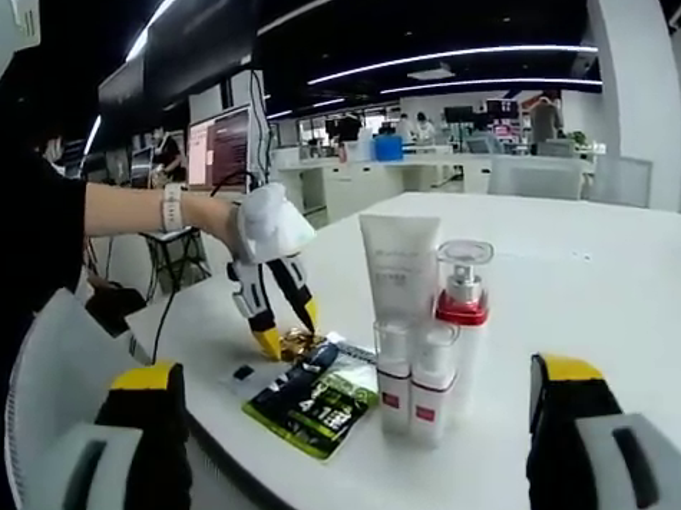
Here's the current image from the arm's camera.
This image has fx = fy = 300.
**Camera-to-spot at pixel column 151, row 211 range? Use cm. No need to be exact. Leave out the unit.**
29

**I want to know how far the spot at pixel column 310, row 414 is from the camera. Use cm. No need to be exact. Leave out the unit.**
27

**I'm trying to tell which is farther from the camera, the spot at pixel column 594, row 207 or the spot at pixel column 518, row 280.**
spot at pixel column 594, row 207

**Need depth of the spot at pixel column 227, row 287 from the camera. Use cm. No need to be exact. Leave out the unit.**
58

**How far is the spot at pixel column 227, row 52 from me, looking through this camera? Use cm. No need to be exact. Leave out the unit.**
49

